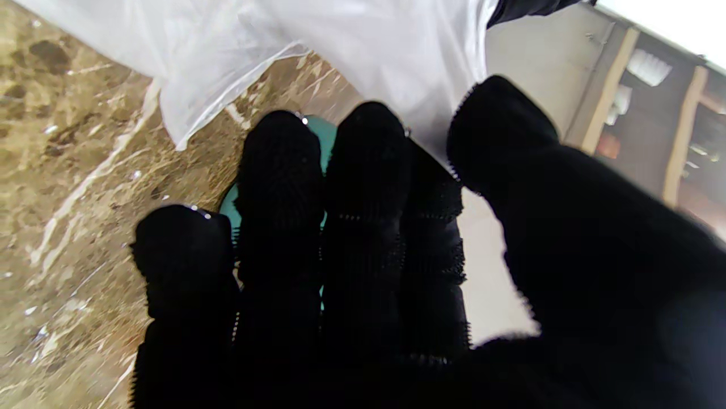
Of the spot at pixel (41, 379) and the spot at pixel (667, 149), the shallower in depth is the spot at pixel (41, 379).
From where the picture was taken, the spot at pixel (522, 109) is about 7.1 cm away.
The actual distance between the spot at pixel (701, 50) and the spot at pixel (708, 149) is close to 35.5 cm.
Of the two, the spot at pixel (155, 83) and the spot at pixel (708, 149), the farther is the spot at pixel (708, 149).
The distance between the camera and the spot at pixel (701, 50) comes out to 88.0 cm.
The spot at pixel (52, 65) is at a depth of 10.5 cm.
